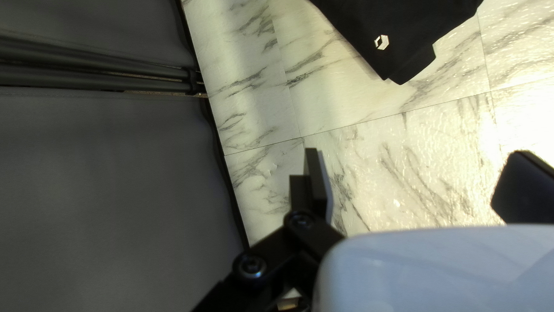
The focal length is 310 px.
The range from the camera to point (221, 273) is 54.6 centimeters.
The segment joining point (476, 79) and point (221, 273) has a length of 52.5 centimeters.
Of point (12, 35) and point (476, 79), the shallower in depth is point (12, 35).
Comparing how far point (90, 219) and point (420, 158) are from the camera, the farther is point (420, 158).
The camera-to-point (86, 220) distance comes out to 33.0 centimeters.
